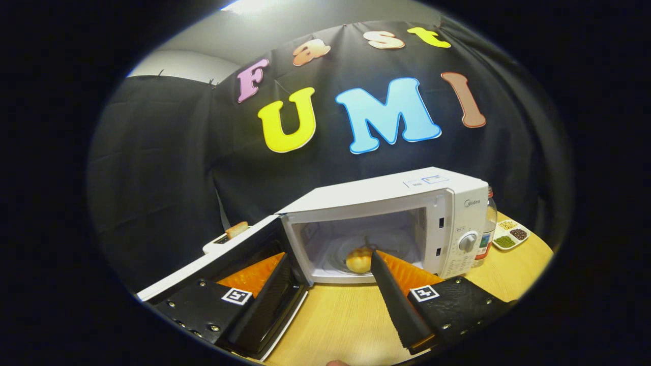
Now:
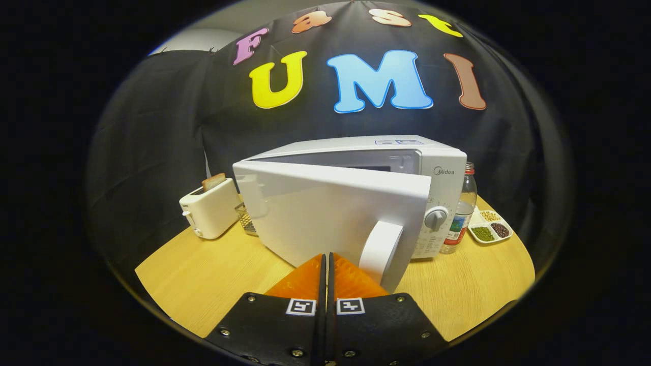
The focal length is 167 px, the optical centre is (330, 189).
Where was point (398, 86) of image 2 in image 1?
[407, 119]
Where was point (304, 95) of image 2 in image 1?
[317, 136]
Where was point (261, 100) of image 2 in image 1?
[274, 143]
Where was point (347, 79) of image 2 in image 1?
[358, 117]
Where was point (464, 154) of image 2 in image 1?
[486, 184]
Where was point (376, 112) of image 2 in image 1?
[390, 148]
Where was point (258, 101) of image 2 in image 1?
[271, 145]
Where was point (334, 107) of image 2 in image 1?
[350, 148]
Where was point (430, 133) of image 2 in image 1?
[443, 162]
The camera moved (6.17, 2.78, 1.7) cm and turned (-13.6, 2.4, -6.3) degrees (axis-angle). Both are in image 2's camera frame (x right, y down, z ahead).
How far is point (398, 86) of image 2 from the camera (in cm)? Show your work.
Match in image 1: (407, 119)
Lens distortion: too large to triangulate
Depth by eye ≈ 41.1 cm
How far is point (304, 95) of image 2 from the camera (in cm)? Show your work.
Match in image 1: (317, 136)
Lens distortion: too large to triangulate
Depth by eye ≈ 54.4 cm
